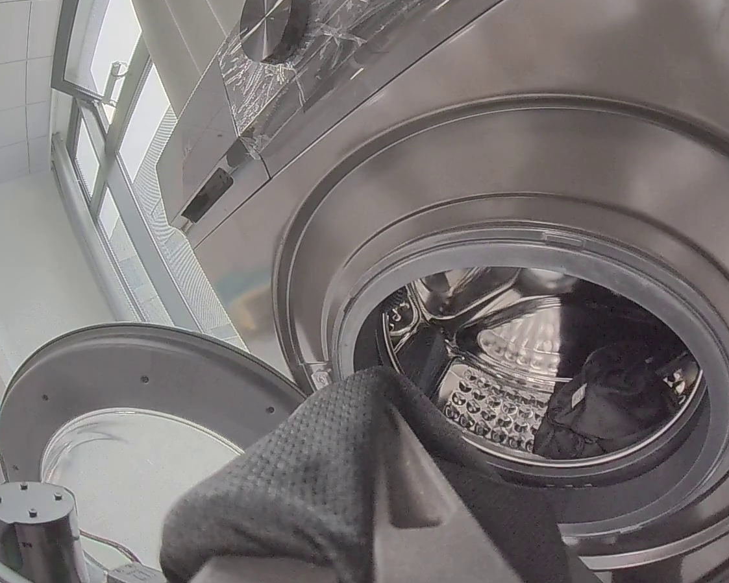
* **pixel (79,18) range from camera (m):** 1.400
* **pixel (195,142) depth estimate (m):** 0.270
* **pixel (106,275) distance from pixel (109,455) (m):** 3.379
* **spatial distance pixel (195,142) to pixel (79,18) (m):** 2.802
* **pixel (106,275) z-depth (m):** 2.809
* **pixel (249,285) ↔ pixel (110,285) distance (m):** 3.436
* **depth at pixel (110,285) (m):** 2.832
* **farther one between pixel (571,98) and pixel (109,455):** pixel (109,455)
